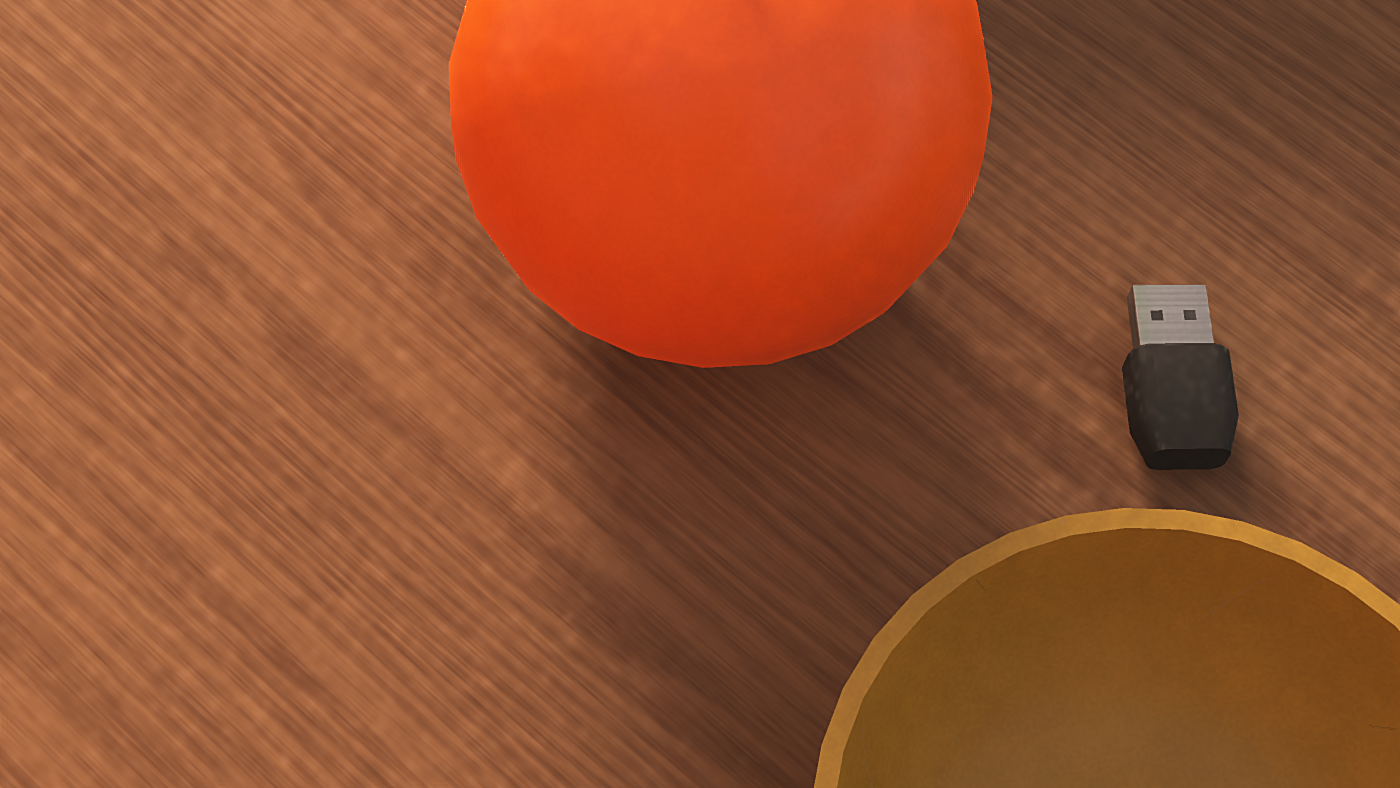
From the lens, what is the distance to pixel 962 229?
36.2cm

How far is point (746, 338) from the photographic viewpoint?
0.312 meters

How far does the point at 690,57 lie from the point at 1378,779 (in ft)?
0.461

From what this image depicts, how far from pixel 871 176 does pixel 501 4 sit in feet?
0.187

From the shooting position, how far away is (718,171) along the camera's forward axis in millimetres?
291

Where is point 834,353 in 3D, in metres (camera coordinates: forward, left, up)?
(0.352, -0.022, 0.007)

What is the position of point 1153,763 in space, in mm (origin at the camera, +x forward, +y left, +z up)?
(319, -66, -54)

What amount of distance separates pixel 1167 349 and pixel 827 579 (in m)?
0.065

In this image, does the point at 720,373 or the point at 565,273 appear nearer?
the point at 565,273

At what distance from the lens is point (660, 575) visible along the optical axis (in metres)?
0.334

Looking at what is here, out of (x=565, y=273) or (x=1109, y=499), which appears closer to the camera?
(x=565, y=273)

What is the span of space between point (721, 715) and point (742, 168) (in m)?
0.085

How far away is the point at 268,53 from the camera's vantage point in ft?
1.224

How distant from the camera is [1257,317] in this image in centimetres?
35.7

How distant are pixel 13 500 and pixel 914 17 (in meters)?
0.155

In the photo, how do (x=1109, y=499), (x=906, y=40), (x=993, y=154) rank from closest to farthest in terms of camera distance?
(x=906, y=40)
(x=1109, y=499)
(x=993, y=154)

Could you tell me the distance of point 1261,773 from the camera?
318 millimetres

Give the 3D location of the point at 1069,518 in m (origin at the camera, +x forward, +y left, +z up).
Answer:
(0.306, -0.052, -0.017)

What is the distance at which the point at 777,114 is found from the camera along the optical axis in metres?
0.290

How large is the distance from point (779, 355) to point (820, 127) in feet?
0.138

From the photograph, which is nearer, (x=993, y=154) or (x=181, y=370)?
(x=181, y=370)

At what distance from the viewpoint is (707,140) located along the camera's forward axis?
0.950ft

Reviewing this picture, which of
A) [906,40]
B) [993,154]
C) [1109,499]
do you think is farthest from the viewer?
[993,154]
